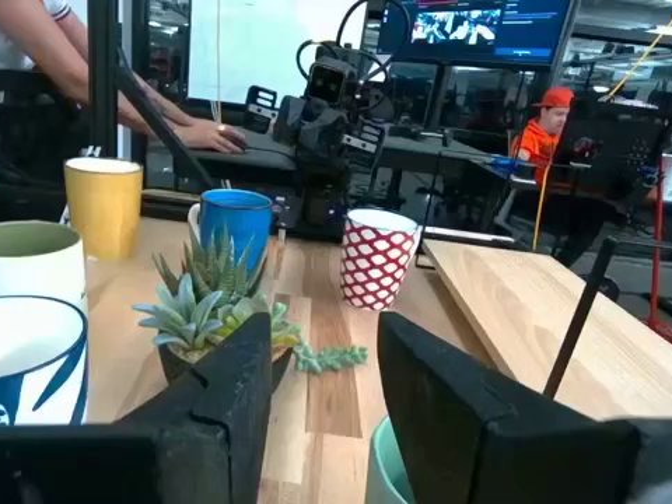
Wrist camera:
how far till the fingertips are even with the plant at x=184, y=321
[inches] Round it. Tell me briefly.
7 inches more.

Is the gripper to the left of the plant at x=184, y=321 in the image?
no

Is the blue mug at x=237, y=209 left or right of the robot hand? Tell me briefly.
Left, no doubt.

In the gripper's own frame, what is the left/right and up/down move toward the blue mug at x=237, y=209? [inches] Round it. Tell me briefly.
Shift 3 inches to the left and 3 inches down.

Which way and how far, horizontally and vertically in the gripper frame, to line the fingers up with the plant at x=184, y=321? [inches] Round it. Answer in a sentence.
The gripper should go 3 inches to the left and 4 inches down.

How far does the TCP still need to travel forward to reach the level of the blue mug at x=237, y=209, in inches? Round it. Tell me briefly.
About 16 inches along the axis.

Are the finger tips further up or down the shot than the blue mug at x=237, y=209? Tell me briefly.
The finger tips are further down in the shot.

